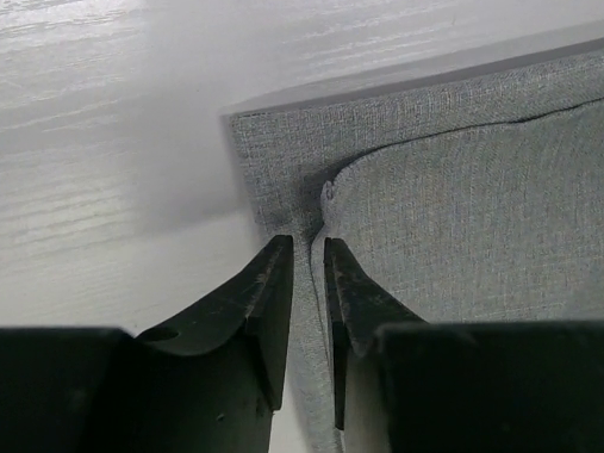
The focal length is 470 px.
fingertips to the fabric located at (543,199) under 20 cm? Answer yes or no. yes
